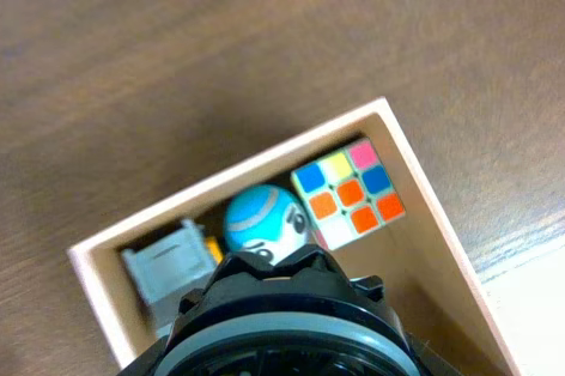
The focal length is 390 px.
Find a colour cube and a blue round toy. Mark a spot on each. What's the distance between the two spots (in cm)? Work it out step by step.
Colour cube: pixel (344, 187), depth: about 25.3 cm
Blue round toy: pixel (267, 219), depth: about 24.9 cm
Difference across the image: about 5.4 cm
Depth difference = 25.3 - 24.9 = 0.4 cm
Straight-line distance = sqrt(difference across the image^2 + depth difference^2) = sqrt(5.4^2 + 0.4^2) = 5.4 cm
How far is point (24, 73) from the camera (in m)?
0.311
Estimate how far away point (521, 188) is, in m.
0.315
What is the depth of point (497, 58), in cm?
32.2
